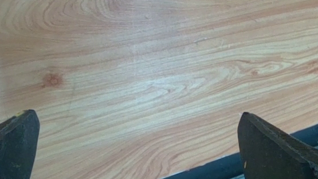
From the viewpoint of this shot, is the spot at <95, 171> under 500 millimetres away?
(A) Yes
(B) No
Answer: A
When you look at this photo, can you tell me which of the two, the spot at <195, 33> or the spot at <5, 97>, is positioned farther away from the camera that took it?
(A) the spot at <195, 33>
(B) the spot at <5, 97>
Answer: A
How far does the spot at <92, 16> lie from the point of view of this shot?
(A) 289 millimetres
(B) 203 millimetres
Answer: A
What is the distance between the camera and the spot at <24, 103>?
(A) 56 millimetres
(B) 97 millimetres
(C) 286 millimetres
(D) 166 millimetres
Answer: C
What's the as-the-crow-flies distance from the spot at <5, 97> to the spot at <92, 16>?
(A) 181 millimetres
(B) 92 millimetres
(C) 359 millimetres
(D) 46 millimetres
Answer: B
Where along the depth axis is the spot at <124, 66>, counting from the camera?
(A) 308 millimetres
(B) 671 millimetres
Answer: A
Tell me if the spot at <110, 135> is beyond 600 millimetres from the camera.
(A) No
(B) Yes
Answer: A
